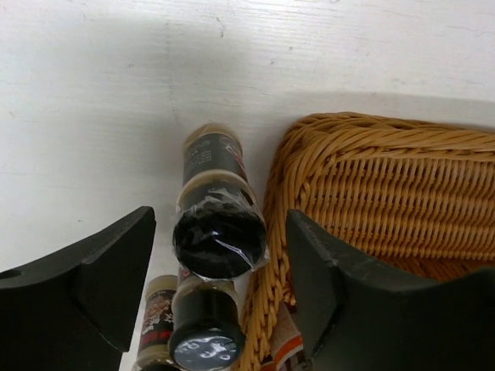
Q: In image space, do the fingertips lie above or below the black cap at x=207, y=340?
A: above
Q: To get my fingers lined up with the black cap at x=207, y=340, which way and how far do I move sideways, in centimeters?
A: left: 0.6 centimeters
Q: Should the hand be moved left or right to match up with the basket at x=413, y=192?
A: right
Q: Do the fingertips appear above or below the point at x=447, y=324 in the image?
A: above
